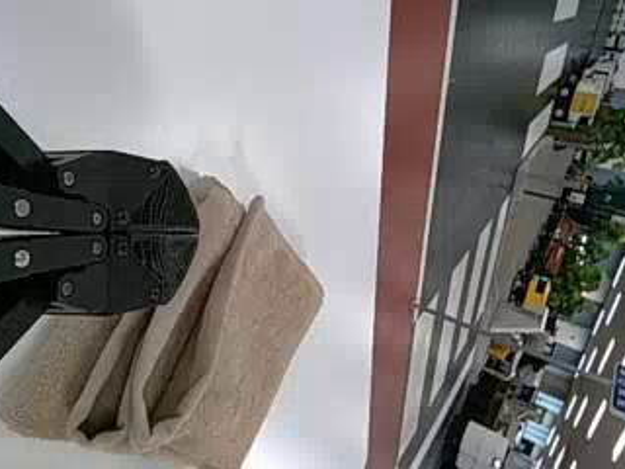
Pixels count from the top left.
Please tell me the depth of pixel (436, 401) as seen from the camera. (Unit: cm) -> 604.0cm
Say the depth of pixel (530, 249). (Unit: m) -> 10.132m
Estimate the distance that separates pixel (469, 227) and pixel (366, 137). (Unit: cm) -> 457.5cm
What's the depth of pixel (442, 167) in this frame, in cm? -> 329.4cm
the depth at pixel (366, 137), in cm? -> 48.3cm
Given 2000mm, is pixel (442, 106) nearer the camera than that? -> No
